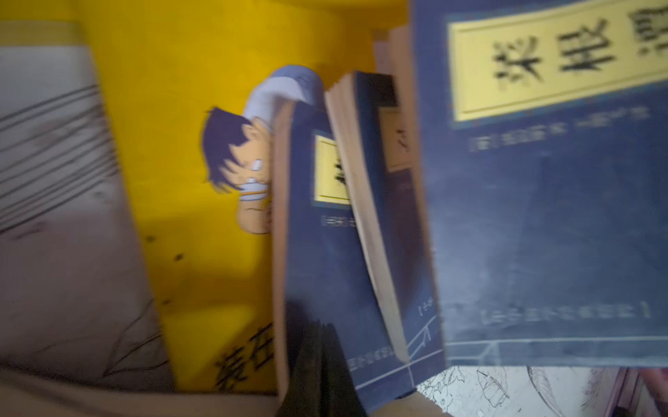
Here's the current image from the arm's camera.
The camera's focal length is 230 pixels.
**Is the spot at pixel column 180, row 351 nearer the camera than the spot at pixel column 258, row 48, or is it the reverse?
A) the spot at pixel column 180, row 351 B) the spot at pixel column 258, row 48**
A)

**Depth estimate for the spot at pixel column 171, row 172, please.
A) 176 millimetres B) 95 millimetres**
B)

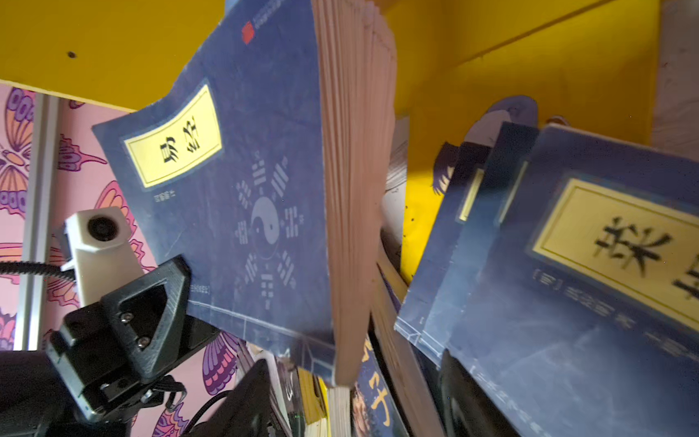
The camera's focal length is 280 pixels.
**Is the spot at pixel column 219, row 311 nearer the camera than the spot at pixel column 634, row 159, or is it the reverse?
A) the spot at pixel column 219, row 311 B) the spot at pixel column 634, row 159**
B)

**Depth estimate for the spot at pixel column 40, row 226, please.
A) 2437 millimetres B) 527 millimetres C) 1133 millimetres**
B)

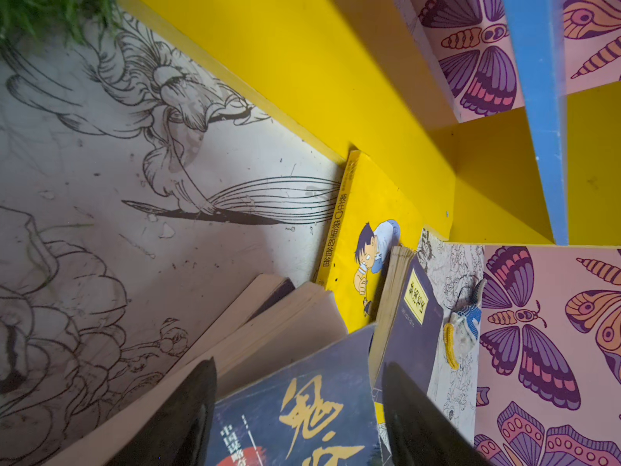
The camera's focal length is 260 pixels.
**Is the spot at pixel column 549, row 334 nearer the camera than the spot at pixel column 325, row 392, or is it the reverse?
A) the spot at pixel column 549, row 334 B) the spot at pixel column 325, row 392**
B)

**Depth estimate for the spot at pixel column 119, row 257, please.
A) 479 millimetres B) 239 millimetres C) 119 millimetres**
C)

